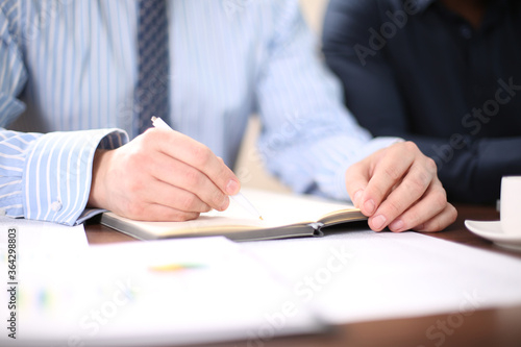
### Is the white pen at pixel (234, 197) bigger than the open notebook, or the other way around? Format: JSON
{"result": "open notebook"}

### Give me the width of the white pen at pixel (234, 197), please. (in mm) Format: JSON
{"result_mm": 10}

